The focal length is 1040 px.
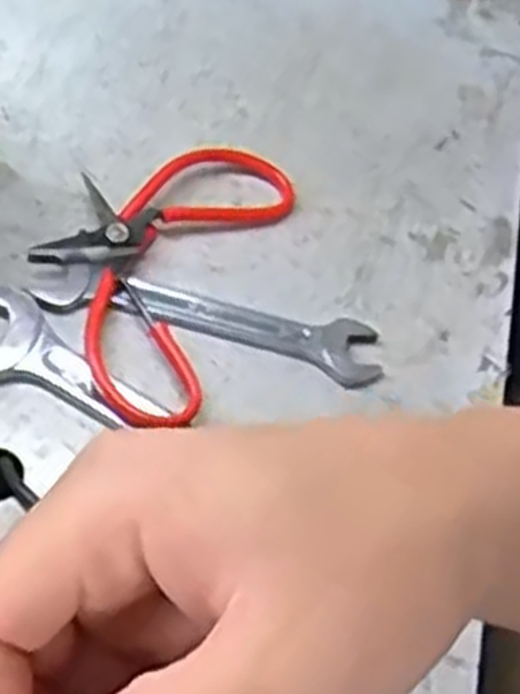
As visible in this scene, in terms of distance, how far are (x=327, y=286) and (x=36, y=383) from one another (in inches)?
5.65

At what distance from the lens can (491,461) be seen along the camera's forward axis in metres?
0.224

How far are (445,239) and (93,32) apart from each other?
0.220m

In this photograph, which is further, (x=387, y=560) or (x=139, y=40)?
(x=139, y=40)

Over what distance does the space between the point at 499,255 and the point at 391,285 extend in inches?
2.43

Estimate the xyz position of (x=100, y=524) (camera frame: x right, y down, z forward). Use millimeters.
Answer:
(-30, 33, 198)

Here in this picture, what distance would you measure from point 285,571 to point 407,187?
36.4 cm

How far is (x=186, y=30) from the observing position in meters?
0.564

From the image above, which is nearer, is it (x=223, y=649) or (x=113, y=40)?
(x=223, y=649)

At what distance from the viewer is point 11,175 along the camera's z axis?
0.499 metres

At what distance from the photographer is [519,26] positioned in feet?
2.007

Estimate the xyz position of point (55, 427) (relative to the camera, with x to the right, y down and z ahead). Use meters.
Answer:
(-0.086, 0.034, 0.438)

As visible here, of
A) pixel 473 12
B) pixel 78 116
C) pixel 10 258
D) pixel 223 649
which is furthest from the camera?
pixel 473 12

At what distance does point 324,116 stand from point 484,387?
164 millimetres

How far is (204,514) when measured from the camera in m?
0.197

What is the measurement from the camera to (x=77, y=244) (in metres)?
0.474

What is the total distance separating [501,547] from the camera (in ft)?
0.707

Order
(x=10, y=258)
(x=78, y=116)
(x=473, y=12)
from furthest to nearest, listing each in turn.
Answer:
(x=473, y=12) > (x=78, y=116) > (x=10, y=258)

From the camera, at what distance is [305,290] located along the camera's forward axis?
492 millimetres

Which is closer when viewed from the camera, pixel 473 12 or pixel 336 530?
pixel 336 530

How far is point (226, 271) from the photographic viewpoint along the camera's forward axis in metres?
0.490

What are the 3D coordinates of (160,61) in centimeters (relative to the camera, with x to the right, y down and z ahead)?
(-5.3, -15.3, 54.6)
